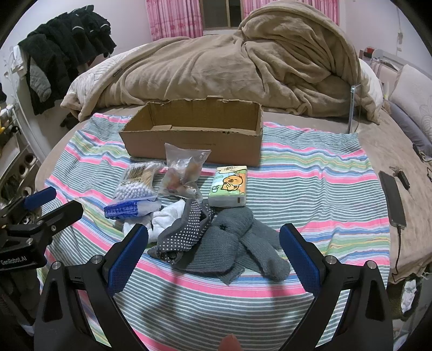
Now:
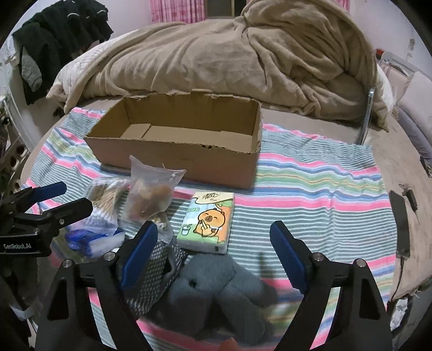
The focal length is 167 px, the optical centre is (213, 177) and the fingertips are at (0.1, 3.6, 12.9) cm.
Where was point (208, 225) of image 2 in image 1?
[231, 184]
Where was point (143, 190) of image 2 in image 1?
[178, 166]
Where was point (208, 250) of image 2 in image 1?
[232, 204]
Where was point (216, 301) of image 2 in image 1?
[241, 242]
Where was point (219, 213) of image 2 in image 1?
[238, 177]
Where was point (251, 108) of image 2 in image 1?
[253, 108]
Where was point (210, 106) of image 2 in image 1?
[222, 108]
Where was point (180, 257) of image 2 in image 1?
[210, 212]
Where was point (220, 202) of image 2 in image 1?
[238, 171]
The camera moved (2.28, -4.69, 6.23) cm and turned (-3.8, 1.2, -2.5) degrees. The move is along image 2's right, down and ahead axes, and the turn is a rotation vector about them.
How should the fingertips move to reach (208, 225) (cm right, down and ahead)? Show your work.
Match in image 1: (231, 184)
Lens distortion: small
Corrected for the turn = (231, 184) rotated by (3.8, -1.2, 2.5) degrees = (227, 174)
Shift in y = 174 − 225 = -51 px
Pixels from centre = 174 − 177 = -3 px
Depth = (focal length × move down − pixels from centre × move ahead) / shift = (167 × (-4.69) − (-3) × 6.23) / (-51) = (-783.23 − (-18.69)) / (-51) = -764.54 / (-51) = 15.0 cm
Right of the camera ≈ -0.5 cm
Down from the camera ≈ 4.5 cm
From the fingertips = (right, down, depth) − fingertips = (-0.5, 4.5, 15.0) − (0.1, 3.6, 12.9) = (-0.6, 0.9, 2.1) cm
Would the fingertips close on that exact spot? no
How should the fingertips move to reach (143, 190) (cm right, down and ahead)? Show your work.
Match in image 1: (178, 166)
Lens distortion: small
Corrected for the turn = (178, 166) rotated by (3.8, -1.2, 2.5) degrees = (175, 153)
Shift in y = 153 − 190 = -37 px
Pixels from centre = 153 − 177 = -24 px
Depth = (focal length × move down − pixels from centre × move ahead) / shift = (167 × (-4.69) − (-24) × 6.23) / (-37) = (-783.23 − (-149.52)) / (-37) = -633.71 / (-37) = 17.1 cm
Right of the camera ≈ -7.6 cm
Down from the camera ≈ 1.4 cm
From the fingertips = (right, down, depth) − fingertips = (-7.6, 1.4, 17.1) − (0.1, 3.6, 12.9) = (-7.7, -2.2, 4.2) cm
Would the fingertips close on that exact spot? no
